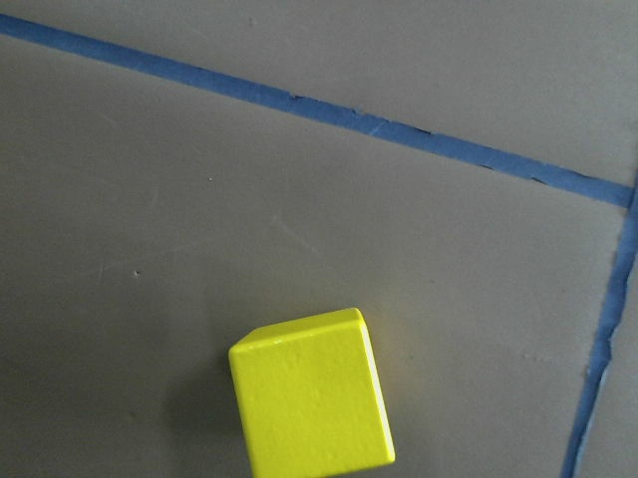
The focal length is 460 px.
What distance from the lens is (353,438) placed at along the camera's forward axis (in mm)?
159

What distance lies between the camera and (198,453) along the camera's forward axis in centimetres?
21.0

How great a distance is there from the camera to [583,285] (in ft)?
0.69

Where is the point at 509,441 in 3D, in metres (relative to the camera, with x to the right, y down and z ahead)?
(0.085, 0.089, 0.206)

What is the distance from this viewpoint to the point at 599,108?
21.3 cm

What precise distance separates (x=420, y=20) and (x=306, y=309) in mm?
145

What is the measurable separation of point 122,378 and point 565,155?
228mm

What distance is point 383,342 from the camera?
21.0 cm

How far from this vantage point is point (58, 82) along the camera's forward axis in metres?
0.22

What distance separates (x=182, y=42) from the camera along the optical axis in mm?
220

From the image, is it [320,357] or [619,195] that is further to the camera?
[619,195]

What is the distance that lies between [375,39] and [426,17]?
0.03 m

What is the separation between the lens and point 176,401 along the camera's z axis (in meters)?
0.21

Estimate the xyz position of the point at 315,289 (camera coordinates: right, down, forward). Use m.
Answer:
(-0.002, 0.022, 0.212)

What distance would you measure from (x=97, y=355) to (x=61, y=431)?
38mm

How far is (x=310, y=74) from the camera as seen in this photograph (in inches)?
8.57

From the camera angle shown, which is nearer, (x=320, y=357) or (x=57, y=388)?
(x=320, y=357)

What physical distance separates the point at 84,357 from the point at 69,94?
0.12 meters

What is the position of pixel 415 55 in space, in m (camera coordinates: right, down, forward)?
(0.045, -0.087, 0.217)

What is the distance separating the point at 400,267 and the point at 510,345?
2.38 inches

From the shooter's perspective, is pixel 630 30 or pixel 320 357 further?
pixel 630 30
